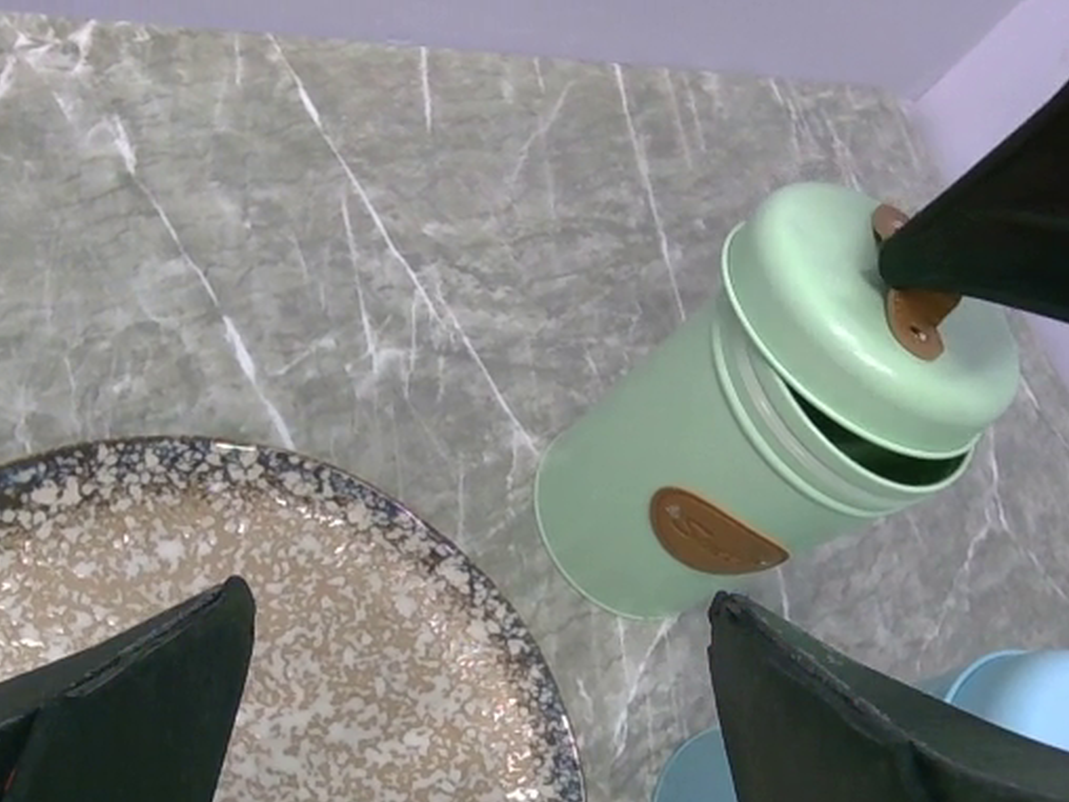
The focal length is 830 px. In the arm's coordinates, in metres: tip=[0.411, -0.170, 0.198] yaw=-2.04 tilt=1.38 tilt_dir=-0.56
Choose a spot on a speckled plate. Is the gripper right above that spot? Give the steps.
Speckled plate: pixel (264, 695)
Spot straight below the gripper: (283, 761)
Gap right in the picture ≈ -0.010 m
Gap up in the picture ≈ 0.023 m
Picture right, in the arm's axes = (cos(yaw), sin(yaw)) = (cos(-2.04), sin(-2.04)) = (-0.452, -0.892)
Picture up, in the arm's axes = (-sin(yaw), cos(yaw)) = (0.892, -0.452)
Move = gap right · picture right + gap up · picture up = -0.010 · (-0.452, -0.892) + 0.023 · (0.892, -0.452) = (0.025, -0.001) m
Goal = tip + move = (0.411, -0.170) + (0.025, -0.001) = (0.436, -0.171) m
Length of the move = √(0.025² + (-0.001)²) = 0.025 m
Lined up (within 0.02 m)? 0.025 ≥ 0.02, so no
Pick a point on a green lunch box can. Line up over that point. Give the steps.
Green lunch box can: pixel (651, 493)
Spot straight below the gripper: (283, 761)
Gap right in the picture ≈ 0.111 m
Gap up in the picture ≈ 0.099 m
Picture right, in the arm's axes = (cos(yaw), sin(yaw)) = (cos(-2.04), sin(-2.04)) = (-0.452, -0.892)
Picture up, in the arm's axes = (-sin(yaw), cos(yaw)) = (0.892, -0.452)
Move = gap right · picture right + gap up · picture up = 0.111 · (-0.452, -0.892) + 0.099 · (0.892, -0.452) = (0.038, -0.144) m
Goal = tip + move = (0.411, -0.170) + (0.038, -0.144) = (0.449, -0.314) m
Length of the move = √(0.038² + (-0.144)²) = 0.149 m
Lined up before the move (within 0.02 m)? 0.149 ≥ 0.02, so no
